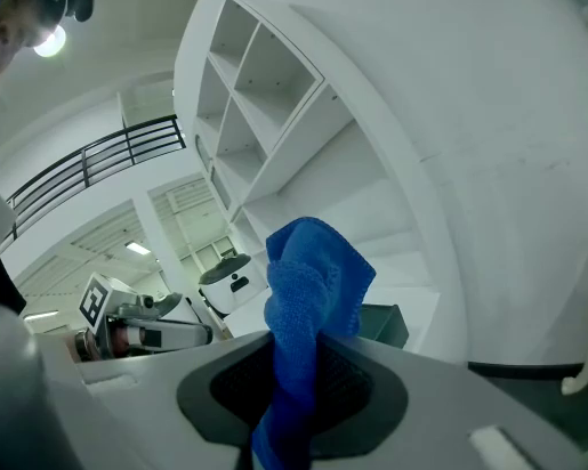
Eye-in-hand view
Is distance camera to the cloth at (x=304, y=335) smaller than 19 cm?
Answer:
yes
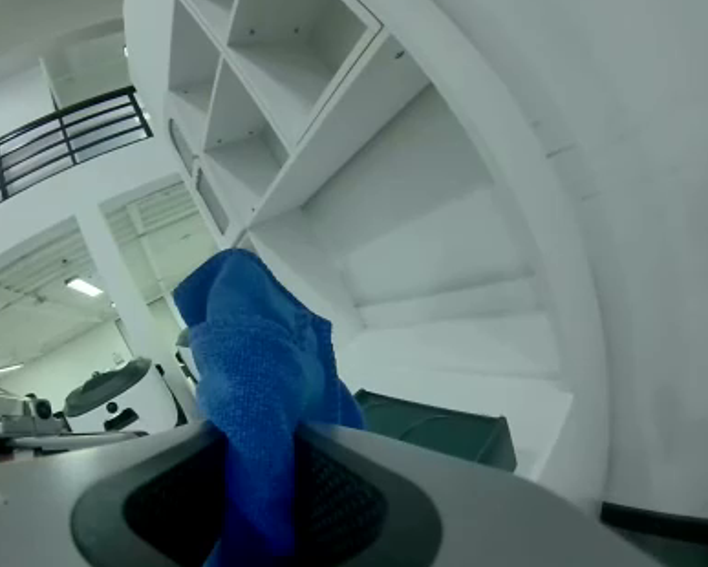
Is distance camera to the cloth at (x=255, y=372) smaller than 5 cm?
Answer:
no
